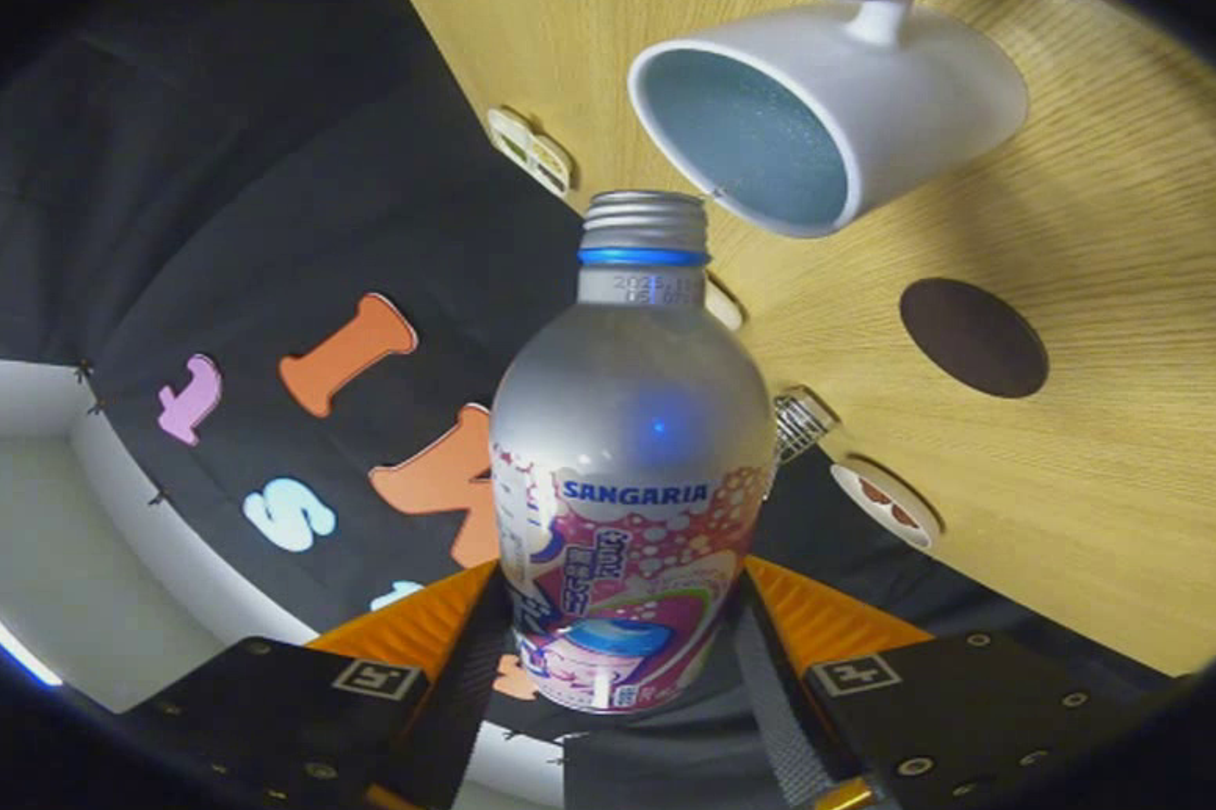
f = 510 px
Q: If the photo is rotated 90 degrees clockwise, which ends up farther right: the cup or the bottle @ (633,477)?
A: the cup
Q: With the origin at the cup and x increasing to the right in the image, is the bottle @ (633,477)'s x coordinate positive or negative?
A: negative
Q: Which side border of the image, right or left, has less space between it and the cup?
A: right
